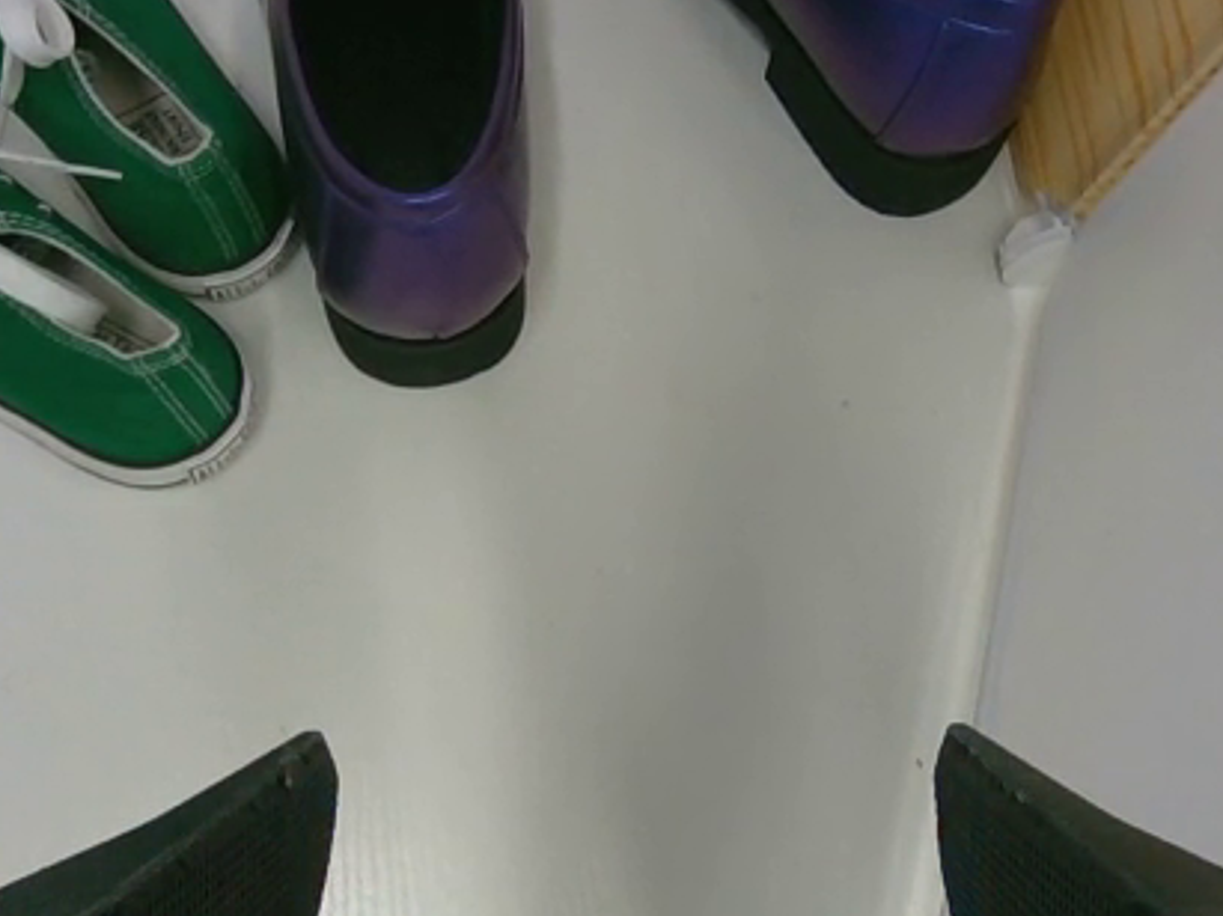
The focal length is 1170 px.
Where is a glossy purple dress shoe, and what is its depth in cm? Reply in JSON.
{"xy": [394, 1], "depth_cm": 38.6}
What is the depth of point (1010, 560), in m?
0.429
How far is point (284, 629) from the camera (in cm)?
40.5
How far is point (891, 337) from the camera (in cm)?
45.4
